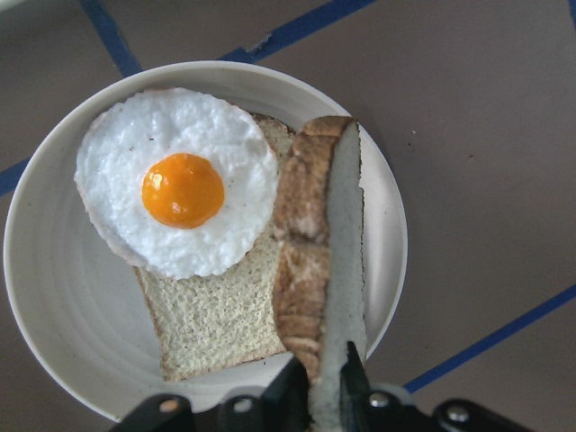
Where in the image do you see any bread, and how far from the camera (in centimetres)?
column 315, row 234, 12 centimeters
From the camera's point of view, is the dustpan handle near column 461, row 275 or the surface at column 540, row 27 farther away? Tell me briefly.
I can't tell, because I don't see any dustpan handle.
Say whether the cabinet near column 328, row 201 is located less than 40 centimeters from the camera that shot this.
There isn't a cabinet in this view.
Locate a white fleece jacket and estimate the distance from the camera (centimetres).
I can't find the white fleece jacket in this picture.
